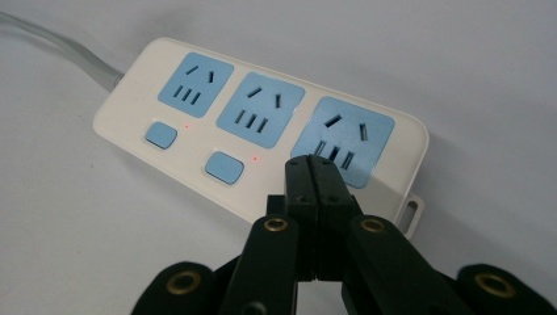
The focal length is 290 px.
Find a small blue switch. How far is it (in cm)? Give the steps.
Position in the image: (223, 167)
Edge pixels: (219, 177), (229, 156)
Size in the image = √((229 - 219)² + (177 - 156)²) = 23 px
Real size ≈ 1.1 cm
Distance = focal length · real size / size in the image = 290 · 1.1 / 23 = 13.9 cm
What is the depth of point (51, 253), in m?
0.17
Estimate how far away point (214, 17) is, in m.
0.20
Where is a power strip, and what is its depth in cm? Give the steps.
Position in the image: (209, 114)
Edge pixels: (234, 213), (279, 73)
Size in the image = √((279 - 234)² + (213 - 73)²) = 147 px
Real size ≈ 7.0 cm
Distance = focal length · real size / size in the image = 290 · 7.0 / 147 = 13.8 cm
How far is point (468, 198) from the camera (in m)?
0.13
